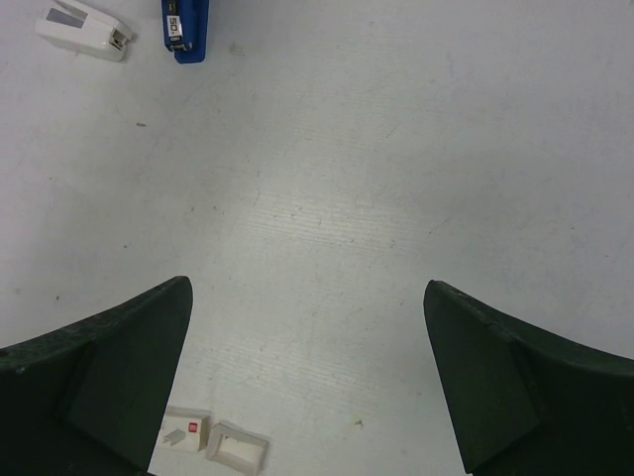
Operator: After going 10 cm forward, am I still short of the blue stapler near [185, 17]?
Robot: Yes
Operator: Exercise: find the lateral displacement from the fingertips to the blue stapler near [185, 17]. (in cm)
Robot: Left by 12 cm
